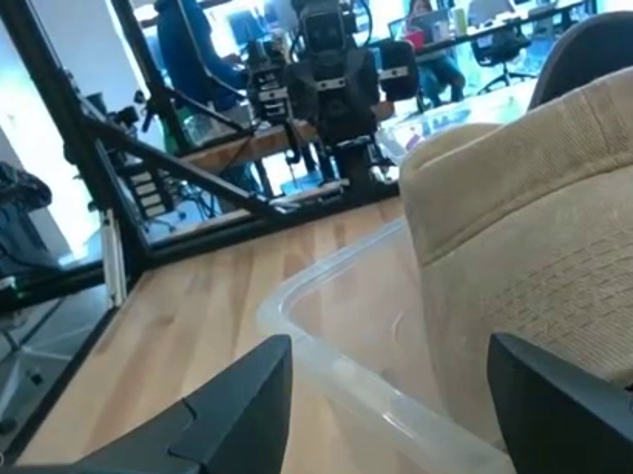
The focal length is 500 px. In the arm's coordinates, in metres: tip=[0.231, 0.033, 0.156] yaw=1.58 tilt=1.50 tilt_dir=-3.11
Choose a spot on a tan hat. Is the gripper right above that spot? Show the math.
Tan hat: at (627, 218)
Spot straight below the gripper: below the image
Error right in the image ≈ 0.068 m
Error up in the image ≈ 0.039 m
Image right, in the arm's axes = (cos(yaw), sin(yaw)) = (cos(1.58), sin(1.58)) = (-0.009, 1.000)
Image up, in the arm's axes = (-sin(yaw), cos(yaw)) = (-1.000, -0.009)
Move = error right × image right + error up × image up = 0.068 × (-0.009, 1.000) + 0.039 × (-1.000, -0.009) = (-0.040, 0.068) m
Target = tip + move = (0.231, 0.033) + (-0.040, 0.068) = (0.191, 0.101) m
Distance to move = √((-0.040)² + 0.068²) = 0.079 m
Lined up (within 0.02 m)? 0.079 ≥ 0.02, so no
